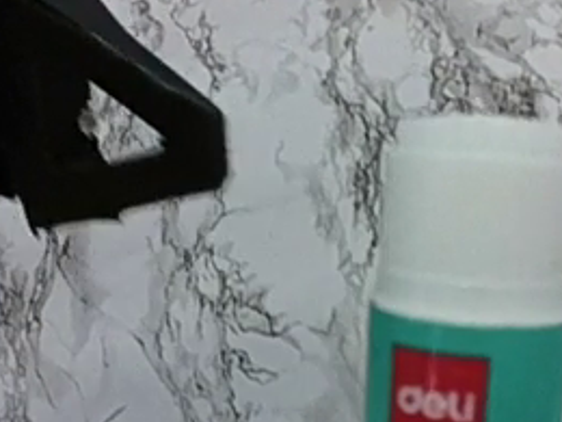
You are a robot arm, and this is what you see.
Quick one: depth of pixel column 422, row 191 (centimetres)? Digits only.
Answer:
6.1
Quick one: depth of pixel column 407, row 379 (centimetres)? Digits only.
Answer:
6.1
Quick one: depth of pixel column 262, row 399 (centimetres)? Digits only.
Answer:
38.6
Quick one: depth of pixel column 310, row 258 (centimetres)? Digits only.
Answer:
43.2
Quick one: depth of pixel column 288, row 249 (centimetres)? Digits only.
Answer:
44.0
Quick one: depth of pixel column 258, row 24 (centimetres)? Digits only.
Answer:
57.6
